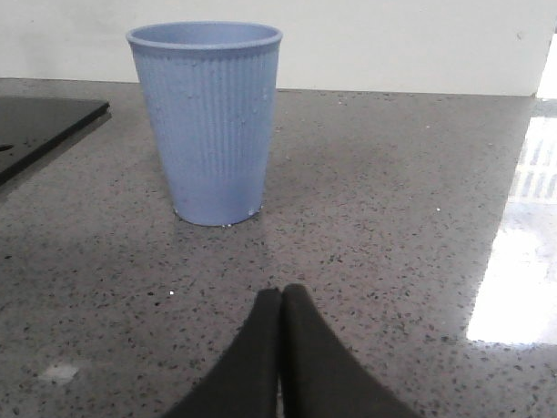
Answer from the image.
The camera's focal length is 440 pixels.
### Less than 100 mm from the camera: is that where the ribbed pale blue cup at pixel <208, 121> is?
no

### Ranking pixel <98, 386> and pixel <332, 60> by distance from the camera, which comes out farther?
Pixel <332, 60> is more distant.

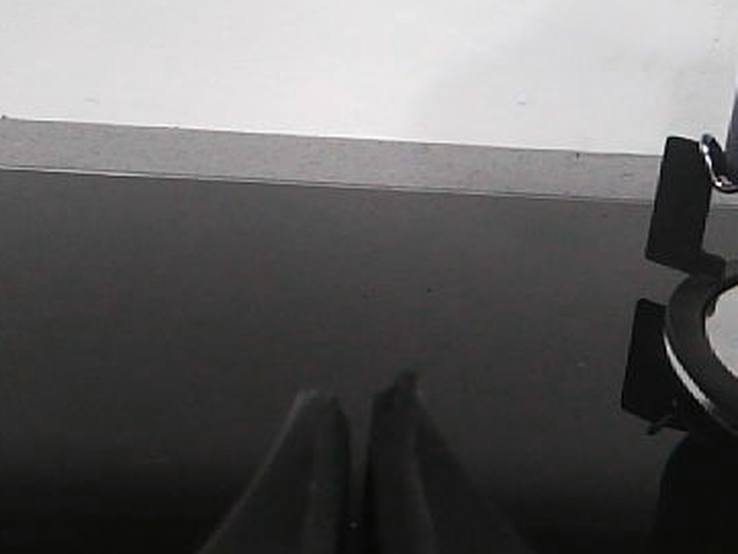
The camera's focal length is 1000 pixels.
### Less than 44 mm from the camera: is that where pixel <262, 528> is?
no

